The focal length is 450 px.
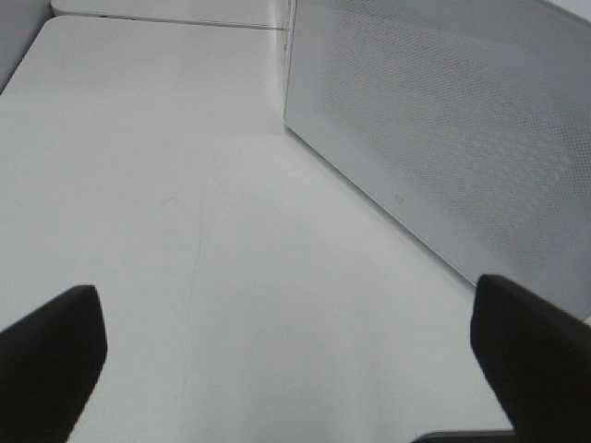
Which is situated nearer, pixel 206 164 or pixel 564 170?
pixel 564 170

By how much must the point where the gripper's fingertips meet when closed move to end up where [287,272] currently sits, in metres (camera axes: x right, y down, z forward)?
(-0.006, 0.035, 0.303)

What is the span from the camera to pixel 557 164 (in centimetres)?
31.2

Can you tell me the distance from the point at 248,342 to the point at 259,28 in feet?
1.666

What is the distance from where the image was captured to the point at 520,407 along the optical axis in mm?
102

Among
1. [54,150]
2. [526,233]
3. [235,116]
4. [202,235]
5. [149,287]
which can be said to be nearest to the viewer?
[526,233]

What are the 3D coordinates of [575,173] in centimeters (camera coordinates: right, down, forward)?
(18.6, -1.9, 30.4)

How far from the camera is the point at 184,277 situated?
1.352 ft

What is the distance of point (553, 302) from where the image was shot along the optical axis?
0.361 metres

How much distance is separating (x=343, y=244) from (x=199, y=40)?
1.323 ft

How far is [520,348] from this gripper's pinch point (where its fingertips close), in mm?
54

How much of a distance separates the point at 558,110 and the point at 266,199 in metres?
0.277

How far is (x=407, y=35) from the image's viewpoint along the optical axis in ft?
1.182

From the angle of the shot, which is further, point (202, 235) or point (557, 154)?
point (202, 235)

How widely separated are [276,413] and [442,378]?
0.137 metres

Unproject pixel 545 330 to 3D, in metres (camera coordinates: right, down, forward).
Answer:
(0.050, 0.026, 0.092)

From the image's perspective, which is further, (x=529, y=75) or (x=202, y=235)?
(x=202, y=235)

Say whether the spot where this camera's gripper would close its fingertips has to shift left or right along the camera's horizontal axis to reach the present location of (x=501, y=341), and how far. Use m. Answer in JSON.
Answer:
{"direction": "right", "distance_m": 0.049}

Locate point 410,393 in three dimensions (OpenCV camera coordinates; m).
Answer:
(0.091, 0.151, 0.360)

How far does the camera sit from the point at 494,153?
347 mm

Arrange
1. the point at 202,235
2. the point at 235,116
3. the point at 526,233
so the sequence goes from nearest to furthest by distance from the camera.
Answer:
the point at 526,233 → the point at 202,235 → the point at 235,116

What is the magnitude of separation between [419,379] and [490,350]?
0.923 feet

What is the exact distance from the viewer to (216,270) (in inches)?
16.50

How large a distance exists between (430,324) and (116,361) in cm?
26.2

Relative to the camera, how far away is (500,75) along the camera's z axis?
1.039 ft

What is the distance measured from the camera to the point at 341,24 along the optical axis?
411 millimetres

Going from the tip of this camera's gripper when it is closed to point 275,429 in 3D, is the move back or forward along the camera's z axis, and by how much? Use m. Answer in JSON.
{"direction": "forward", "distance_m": 0.214}
